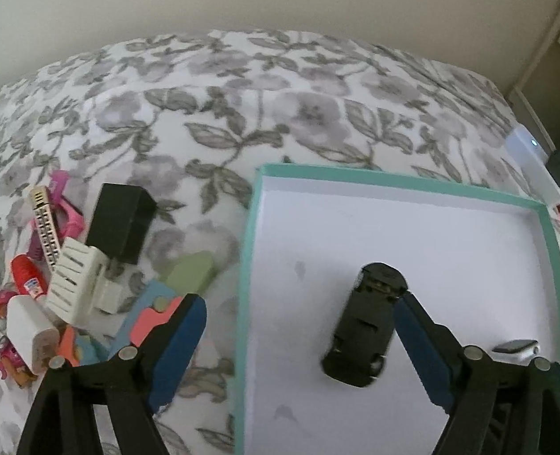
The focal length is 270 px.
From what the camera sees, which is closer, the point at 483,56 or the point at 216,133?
the point at 216,133

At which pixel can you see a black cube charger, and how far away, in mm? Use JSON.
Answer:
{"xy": [120, 224], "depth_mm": 161}

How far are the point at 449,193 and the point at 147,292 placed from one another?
23.1 cm

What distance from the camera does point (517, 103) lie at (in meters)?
0.339

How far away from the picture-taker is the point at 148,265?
0.176 metres

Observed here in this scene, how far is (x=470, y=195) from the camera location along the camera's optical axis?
0.186 m

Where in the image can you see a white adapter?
(32, 330)

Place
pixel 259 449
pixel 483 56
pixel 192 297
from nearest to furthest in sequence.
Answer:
pixel 192 297
pixel 259 449
pixel 483 56

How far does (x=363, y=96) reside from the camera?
0.849ft

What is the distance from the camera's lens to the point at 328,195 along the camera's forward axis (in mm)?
199

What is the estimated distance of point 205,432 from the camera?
13.1 cm

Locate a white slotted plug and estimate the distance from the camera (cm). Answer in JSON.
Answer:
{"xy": [74, 277], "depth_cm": 12.6}

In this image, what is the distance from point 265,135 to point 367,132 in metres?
0.095

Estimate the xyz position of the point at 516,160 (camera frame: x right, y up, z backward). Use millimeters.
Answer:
(296, 85, -238)

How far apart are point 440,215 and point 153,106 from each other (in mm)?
287

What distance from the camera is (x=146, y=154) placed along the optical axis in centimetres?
21.6

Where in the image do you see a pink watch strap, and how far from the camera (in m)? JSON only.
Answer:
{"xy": [67, 215], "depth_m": 0.182}

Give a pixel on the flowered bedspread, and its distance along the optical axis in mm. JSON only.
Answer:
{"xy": [255, 106], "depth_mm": 236}

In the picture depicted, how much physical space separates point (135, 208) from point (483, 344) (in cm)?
27.4

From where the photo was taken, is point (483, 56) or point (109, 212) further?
point (483, 56)

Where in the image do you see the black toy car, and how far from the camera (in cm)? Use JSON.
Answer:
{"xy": [364, 330], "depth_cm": 13.5}

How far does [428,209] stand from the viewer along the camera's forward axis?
0.198 meters

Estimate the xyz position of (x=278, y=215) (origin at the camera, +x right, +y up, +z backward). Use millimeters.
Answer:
(-1, 8, -191)
